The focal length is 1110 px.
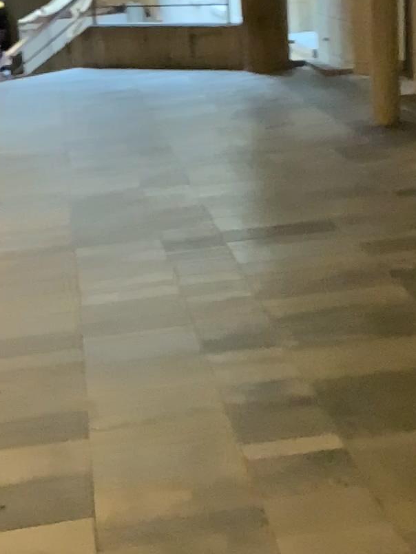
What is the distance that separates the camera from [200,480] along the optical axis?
3.16 m

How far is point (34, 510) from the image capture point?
10.1ft

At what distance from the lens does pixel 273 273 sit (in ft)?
16.0

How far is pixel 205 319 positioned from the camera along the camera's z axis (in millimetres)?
4400

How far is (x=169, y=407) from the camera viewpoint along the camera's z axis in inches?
144

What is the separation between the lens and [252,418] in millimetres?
3521
